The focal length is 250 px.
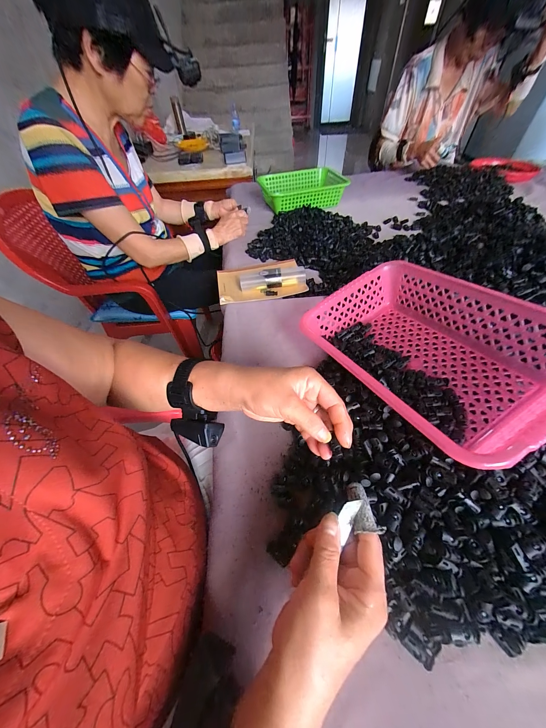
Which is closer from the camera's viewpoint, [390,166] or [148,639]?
[148,639]

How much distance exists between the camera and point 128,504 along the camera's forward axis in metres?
0.199

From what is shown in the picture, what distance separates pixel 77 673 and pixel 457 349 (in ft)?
1.629

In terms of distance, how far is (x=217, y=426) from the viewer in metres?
0.311

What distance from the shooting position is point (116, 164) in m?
0.636

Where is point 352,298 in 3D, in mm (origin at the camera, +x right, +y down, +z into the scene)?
(139, -116, 433)

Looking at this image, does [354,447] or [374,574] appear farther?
[354,447]

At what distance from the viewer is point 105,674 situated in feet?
0.477

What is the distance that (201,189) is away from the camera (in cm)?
155.4

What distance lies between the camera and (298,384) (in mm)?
259

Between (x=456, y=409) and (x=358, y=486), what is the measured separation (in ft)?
0.557

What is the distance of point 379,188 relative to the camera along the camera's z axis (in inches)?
41.05

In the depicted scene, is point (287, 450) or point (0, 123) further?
point (0, 123)

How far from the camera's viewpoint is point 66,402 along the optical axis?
0.205 meters

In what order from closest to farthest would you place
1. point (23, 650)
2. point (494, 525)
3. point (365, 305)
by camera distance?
point (23, 650), point (494, 525), point (365, 305)

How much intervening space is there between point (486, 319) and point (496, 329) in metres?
0.019

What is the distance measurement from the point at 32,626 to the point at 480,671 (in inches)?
14.02

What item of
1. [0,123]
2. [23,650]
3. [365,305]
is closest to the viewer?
[23,650]

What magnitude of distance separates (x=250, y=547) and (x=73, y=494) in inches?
7.94

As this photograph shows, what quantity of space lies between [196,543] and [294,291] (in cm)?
50.6

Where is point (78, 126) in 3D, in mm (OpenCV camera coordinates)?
(-427, -521, 541)

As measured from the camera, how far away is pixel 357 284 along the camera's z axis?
42.8 centimetres

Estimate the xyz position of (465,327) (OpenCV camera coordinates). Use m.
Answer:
(0.288, -0.055, 0.368)
